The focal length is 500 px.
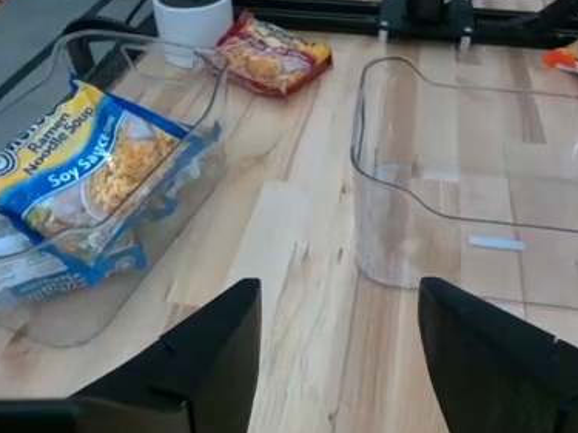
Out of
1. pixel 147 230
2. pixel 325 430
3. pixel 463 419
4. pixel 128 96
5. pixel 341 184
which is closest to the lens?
pixel 463 419

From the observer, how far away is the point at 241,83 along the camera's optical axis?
61.7 cm

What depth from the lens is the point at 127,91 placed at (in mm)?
605

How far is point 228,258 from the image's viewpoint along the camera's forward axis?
0.418 m

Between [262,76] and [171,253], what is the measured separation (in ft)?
0.897

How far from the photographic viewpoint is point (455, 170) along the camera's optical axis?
0.496 meters

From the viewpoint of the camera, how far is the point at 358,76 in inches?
25.03

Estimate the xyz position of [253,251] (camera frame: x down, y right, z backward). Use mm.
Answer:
(30, -30, -422)

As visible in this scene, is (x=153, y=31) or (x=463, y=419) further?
(x=153, y=31)

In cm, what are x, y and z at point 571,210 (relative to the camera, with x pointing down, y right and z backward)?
(-0.6, 25.7, -45.1)

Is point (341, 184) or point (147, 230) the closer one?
point (147, 230)

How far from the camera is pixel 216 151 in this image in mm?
466

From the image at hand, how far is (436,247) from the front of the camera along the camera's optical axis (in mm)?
347

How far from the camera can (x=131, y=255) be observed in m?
0.373

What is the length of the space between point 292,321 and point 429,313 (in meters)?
0.280

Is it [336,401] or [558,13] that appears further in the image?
[558,13]

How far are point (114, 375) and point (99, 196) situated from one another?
308 mm

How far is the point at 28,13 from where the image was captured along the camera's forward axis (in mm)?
2702

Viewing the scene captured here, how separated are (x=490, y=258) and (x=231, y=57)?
0.410m

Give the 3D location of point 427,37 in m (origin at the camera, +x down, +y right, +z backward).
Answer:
(-0.245, 0.190, -0.682)

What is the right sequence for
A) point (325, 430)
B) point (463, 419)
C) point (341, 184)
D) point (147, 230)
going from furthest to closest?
point (341, 184), point (147, 230), point (325, 430), point (463, 419)

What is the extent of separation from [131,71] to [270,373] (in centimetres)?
44.3

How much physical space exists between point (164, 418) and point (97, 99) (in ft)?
1.254
